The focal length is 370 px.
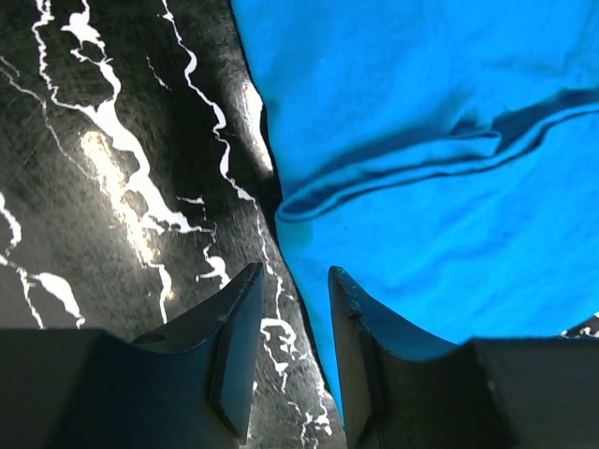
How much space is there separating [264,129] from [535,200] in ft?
0.527

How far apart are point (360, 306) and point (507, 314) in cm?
19.6

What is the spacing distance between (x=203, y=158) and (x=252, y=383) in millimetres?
92

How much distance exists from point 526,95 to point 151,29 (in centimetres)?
16.6

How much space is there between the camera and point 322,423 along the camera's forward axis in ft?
0.868

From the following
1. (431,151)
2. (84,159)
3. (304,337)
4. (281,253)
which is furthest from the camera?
(304,337)

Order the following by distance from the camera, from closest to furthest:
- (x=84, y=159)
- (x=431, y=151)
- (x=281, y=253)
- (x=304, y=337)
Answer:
(x=84, y=159) → (x=431, y=151) → (x=281, y=253) → (x=304, y=337)

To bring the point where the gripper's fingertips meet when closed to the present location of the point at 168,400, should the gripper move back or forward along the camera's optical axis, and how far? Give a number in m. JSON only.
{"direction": "back", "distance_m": 0.094}

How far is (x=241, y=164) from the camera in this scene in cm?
16.2

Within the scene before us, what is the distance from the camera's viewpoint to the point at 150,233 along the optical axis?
16.3 cm

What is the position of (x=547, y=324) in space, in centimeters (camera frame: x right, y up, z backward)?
(18.0, -7.0, -26.3)

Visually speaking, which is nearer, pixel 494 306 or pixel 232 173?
pixel 232 173

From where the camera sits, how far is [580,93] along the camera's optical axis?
18.5 cm

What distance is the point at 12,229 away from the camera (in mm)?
145

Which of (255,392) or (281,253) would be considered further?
(255,392)

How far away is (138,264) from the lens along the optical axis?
16.7 centimetres

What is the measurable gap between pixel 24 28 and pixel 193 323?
11.5 cm

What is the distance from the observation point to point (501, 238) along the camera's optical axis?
0.698 ft

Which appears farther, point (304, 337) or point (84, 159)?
point (304, 337)

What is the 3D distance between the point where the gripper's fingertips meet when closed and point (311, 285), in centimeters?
4.3

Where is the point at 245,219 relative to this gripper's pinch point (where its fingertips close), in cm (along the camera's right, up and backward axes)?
(-2.4, 2.3, -2.5)

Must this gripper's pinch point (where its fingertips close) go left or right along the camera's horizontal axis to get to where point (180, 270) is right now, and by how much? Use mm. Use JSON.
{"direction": "left", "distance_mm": 56}

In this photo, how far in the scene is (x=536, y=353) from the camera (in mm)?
34

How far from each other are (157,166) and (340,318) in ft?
0.316

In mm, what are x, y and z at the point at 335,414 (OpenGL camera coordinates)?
(25, -137, -265)

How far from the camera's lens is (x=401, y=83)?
15.3cm

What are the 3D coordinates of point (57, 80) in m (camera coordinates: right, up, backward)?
(-0.086, 0.052, -0.128)
